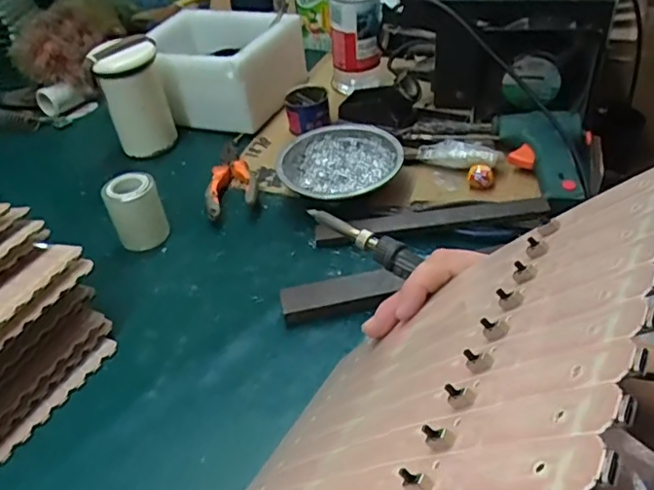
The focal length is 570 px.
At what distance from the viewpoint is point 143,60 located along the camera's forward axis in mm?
635

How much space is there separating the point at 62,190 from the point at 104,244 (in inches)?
5.21

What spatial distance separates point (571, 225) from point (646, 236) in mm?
51

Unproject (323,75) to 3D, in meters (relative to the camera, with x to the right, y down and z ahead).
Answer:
(-0.005, -0.227, 0.768)

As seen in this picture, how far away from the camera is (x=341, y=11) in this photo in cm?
66.7

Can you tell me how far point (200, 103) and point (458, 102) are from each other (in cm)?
31.3

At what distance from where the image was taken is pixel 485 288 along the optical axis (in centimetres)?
27.1

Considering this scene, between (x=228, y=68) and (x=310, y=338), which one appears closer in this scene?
(x=310, y=338)

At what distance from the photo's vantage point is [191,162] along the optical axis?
67.7cm

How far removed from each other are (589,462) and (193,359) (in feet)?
1.22

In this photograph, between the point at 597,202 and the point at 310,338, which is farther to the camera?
the point at 310,338

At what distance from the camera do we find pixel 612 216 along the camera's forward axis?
0.733 ft

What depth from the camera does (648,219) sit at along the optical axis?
0.20 meters

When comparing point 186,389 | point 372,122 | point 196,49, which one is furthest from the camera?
point 196,49

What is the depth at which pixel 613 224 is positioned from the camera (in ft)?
0.72

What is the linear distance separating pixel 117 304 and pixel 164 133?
26.3 centimetres

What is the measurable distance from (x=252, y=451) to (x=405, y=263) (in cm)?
16.7

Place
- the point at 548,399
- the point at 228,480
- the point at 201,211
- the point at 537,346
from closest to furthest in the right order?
the point at 548,399 < the point at 537,346 < the point at 228,480 < the point at 201,211

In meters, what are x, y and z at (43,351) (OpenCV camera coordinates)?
(-0.214, 0.080, 0.433)

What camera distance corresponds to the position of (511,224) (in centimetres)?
53.1

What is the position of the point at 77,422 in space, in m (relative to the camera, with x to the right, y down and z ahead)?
(-0.184, 0.131, 0.422)

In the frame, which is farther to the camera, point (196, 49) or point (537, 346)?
point (196, 49)

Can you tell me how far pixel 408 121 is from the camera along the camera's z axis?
649 mm
